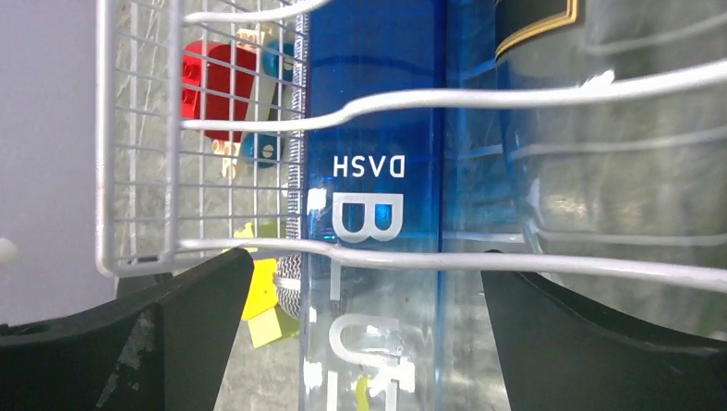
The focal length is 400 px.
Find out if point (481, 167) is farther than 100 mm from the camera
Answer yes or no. yes
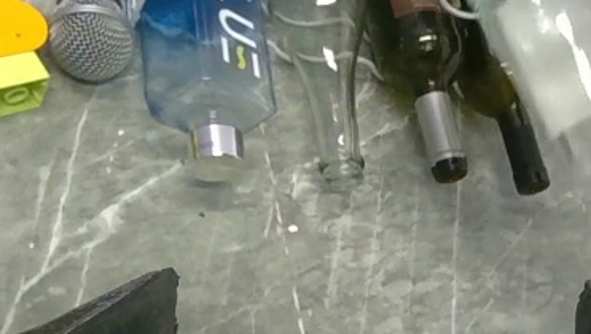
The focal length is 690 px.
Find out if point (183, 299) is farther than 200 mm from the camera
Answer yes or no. yes
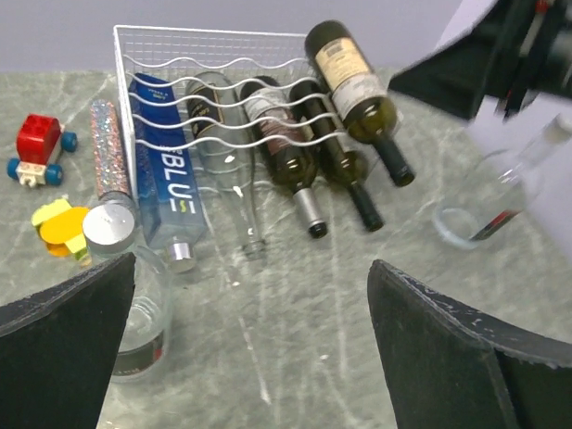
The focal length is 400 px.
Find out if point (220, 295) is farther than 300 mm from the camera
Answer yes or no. yes
